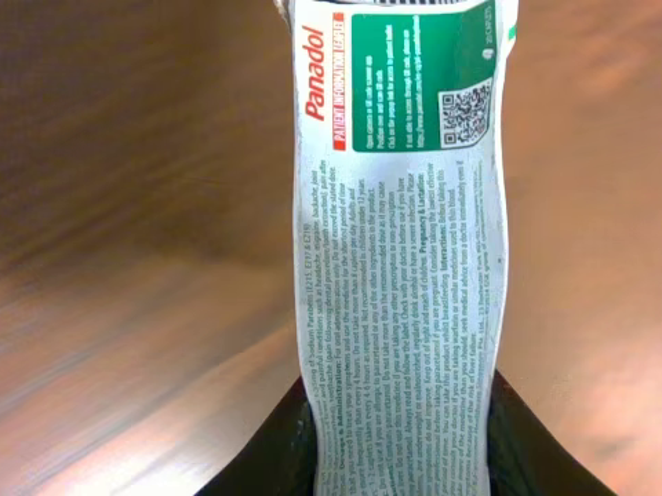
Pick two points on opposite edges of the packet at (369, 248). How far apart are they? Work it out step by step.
True span ≈ 3.7 cm
Endpoints: (294, 248), (506, 248)
Apparent span = 506 − 294 = 212 px
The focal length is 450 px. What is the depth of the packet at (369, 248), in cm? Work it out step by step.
Depth = focal length × true span ÷ apparent span = 450 × 3.7 ÷ 212 = 7.9 cm
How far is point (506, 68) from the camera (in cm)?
27.0
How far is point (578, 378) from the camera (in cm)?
28.9
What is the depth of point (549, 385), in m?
0.27
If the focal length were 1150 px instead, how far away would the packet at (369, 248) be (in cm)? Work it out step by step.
Depth = focal length × true span ÷ apparent span = 1150 × 3.7 ÷ 212 = 20.1 cm
